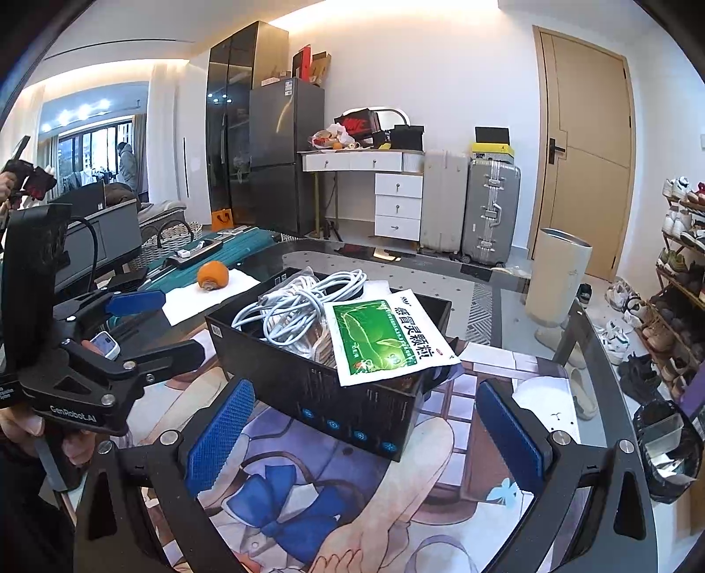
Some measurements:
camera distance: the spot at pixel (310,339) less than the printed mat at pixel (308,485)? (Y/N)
N.
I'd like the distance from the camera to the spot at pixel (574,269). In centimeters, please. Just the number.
27.0
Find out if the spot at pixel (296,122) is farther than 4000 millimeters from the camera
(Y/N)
N.
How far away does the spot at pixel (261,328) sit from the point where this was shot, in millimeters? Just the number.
254
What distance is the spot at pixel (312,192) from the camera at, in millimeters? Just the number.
2190
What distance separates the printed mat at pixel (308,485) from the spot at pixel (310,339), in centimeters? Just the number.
11.5
